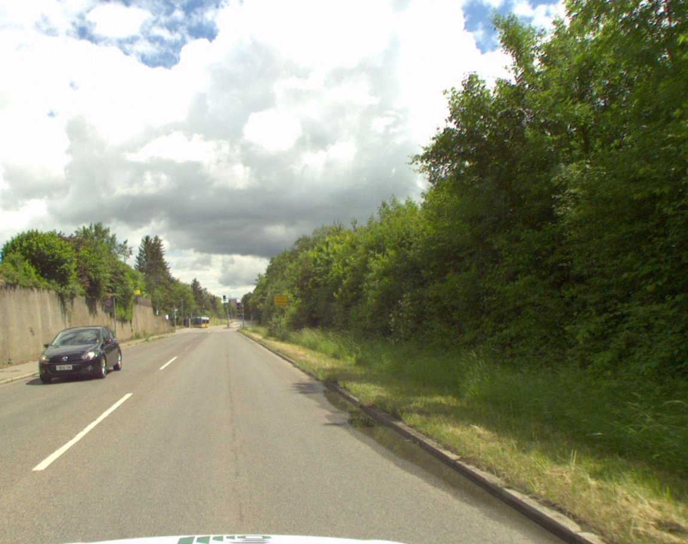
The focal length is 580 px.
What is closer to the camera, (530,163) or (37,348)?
(530,163)

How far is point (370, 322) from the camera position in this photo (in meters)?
24.6

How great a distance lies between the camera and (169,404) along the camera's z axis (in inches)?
385

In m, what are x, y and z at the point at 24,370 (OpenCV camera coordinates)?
(-11.04, 3.30, 17.90)

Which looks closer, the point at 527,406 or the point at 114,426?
the point at 114,426

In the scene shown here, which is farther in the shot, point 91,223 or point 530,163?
point 91,223

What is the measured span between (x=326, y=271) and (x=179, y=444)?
97.9 ft

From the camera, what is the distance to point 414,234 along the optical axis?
74.9 feet

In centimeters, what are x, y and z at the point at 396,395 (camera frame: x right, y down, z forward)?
(81, 215, 1047)

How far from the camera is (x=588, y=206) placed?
10793mm

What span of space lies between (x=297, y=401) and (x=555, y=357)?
5127 millimetres

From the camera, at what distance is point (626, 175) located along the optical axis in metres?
9.54

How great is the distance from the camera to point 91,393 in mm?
11352

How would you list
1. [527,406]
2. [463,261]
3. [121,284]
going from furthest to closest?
[121,284] → [463,261] → [527,406]

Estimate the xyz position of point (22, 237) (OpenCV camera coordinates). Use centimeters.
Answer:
(-1703, -192, 2797)

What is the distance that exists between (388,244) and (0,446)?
746 inches

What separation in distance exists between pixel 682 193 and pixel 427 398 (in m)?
4.58

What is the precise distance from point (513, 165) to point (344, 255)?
2231 centimetres

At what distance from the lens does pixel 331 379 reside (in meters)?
13.3

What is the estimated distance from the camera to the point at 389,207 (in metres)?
32.9

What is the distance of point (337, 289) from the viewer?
3334cm

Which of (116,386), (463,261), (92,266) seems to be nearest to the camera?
(116,386)

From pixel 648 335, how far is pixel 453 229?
583cm
